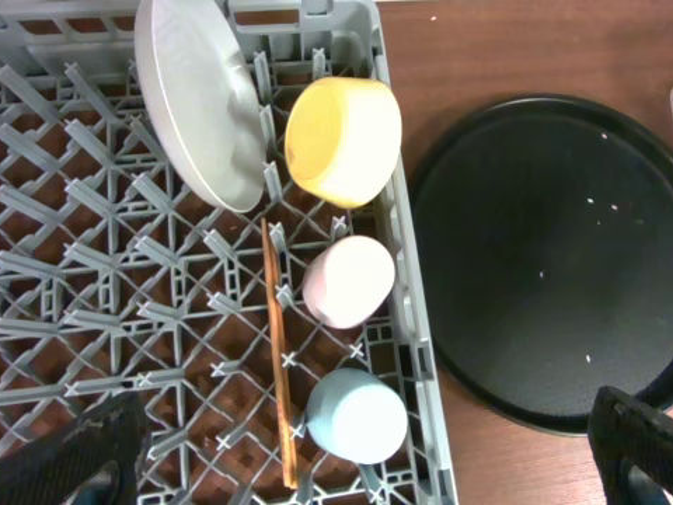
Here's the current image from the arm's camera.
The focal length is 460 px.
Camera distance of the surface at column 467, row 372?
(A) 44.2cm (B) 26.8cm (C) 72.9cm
(A)
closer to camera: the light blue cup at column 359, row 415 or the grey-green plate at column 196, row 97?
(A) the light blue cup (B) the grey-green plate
(A)
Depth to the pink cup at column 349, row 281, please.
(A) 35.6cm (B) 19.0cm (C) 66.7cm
(A)
